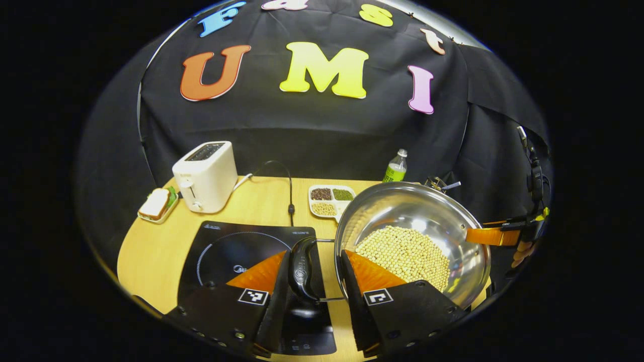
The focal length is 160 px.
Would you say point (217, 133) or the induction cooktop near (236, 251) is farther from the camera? point (217, 133)
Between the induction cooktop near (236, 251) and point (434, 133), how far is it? 88.1 cm
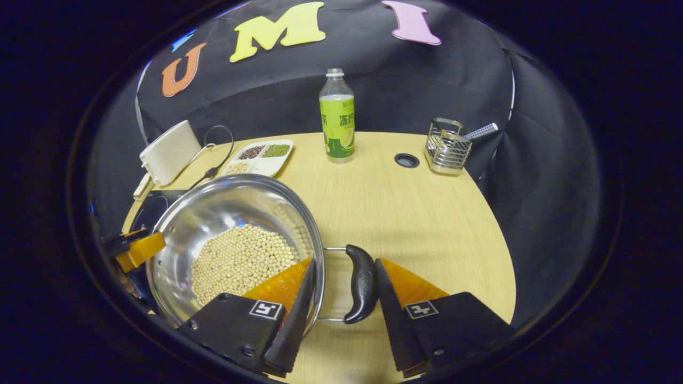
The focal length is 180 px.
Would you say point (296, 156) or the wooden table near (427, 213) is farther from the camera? point (296, 156)
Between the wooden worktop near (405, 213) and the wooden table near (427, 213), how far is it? 3.7 cm
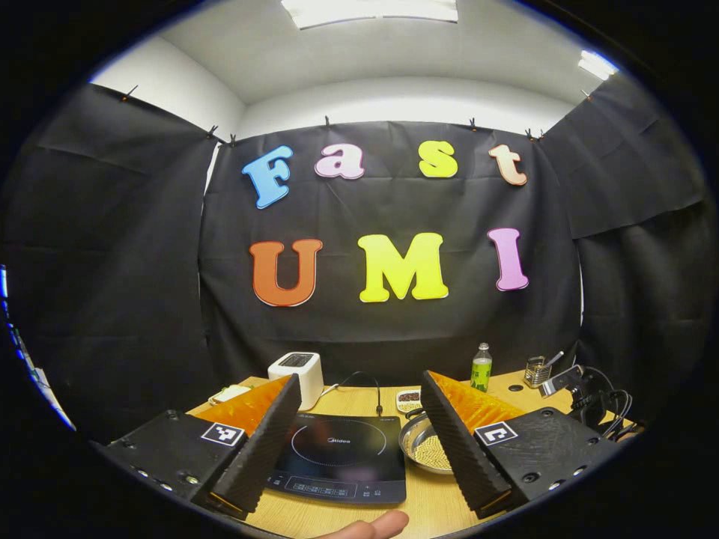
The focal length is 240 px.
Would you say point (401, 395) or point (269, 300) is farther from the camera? point (269, 300)
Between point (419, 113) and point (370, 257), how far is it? 107.9 cm
